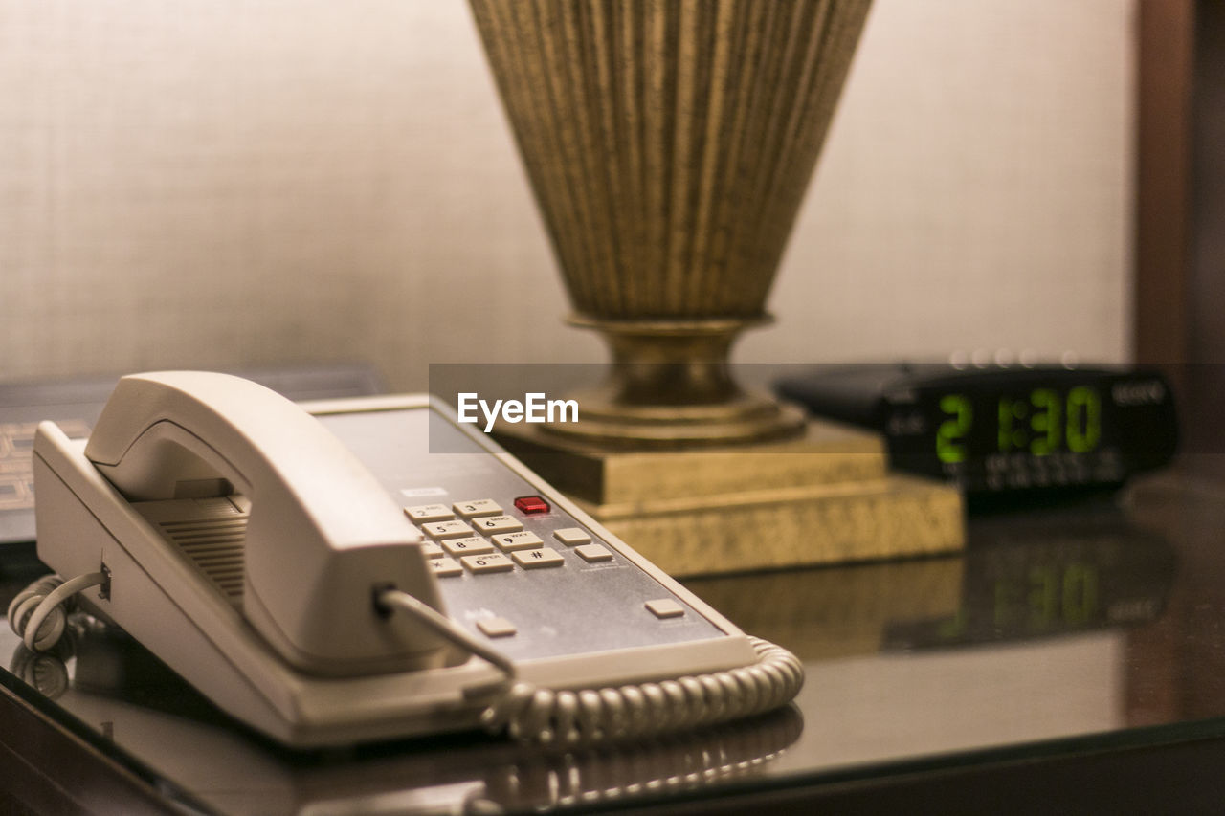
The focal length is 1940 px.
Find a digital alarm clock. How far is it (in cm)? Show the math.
Position in the image: (1005, 423)
Endpoints: (781, 393), (1177, 434)
Apparent size = sqrt((1177 - 781)^2 + (434 - 393)^2) = 398 px
Physical size: about 18.4 cm
Distance = focal length * physical size / apparent size = 1940 * 18.4 / 398 = 89.7 cm
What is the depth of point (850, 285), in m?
1.063
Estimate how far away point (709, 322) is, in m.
0.796
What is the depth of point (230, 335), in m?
0.929
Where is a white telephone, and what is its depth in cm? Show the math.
Position in the image: (364, 580)
Endpoints: (39, 481), (792, 690)
Apparent size = sqrt((792 - 39)^2 + (690 - 481)^2) = 781 px
Physical size: about 23.7 cm
Distance = focal length * physical size / apparent size = 1940 * 23.7 / 781 = 58.9 cm
